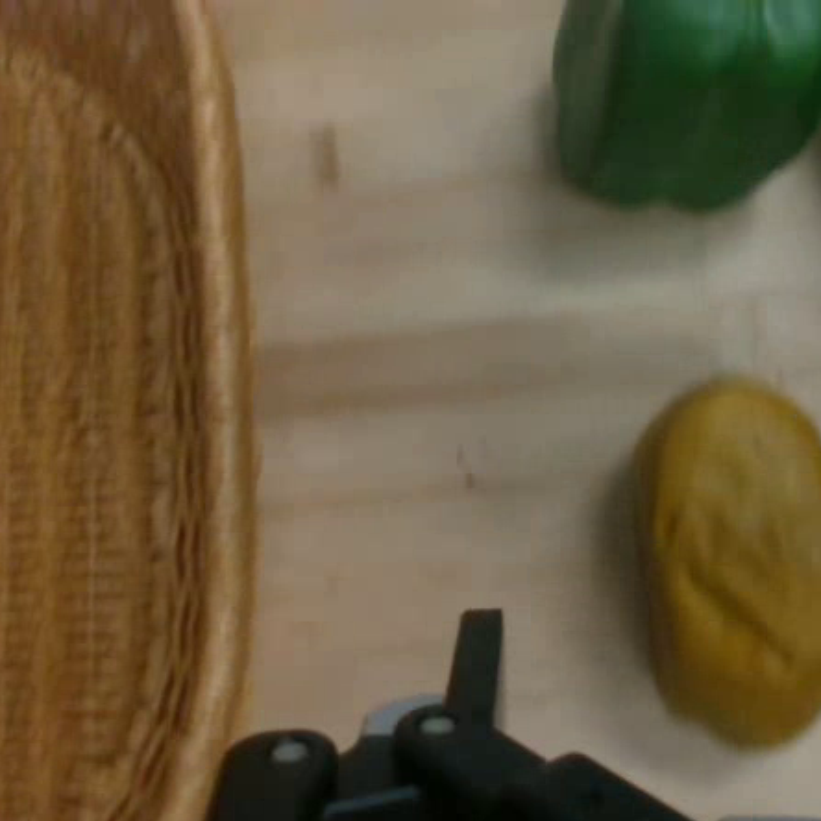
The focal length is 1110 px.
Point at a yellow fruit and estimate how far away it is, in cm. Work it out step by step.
Location: (742, 527)
Edge pixels: (728, 383), (764, 744)
Span in pixels = sqrt((764 - 728)^2 + (744 - 383)^2) = 363 px
Real span ≈ 9.1 cm
Distance = focal length * real span / span in pixels = 1110 * 9.1 / 363 = 27.8 cm
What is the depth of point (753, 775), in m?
0.302
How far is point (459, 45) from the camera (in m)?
0.354
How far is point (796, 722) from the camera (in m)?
0.276
